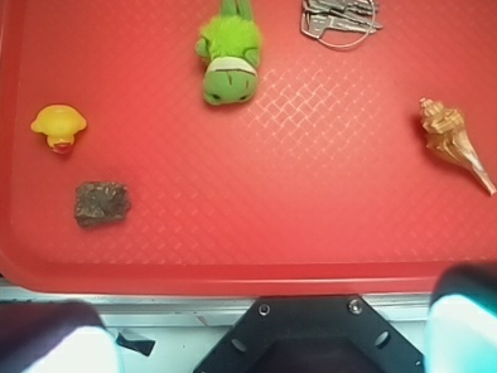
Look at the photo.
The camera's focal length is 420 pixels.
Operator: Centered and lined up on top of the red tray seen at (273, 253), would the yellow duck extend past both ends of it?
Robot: no
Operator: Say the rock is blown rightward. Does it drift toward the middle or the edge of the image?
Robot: the middle
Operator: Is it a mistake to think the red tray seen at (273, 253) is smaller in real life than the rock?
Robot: yes
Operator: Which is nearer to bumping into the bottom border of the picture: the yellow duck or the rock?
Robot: the rock
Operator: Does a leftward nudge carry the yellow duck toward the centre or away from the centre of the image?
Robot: away from the centre
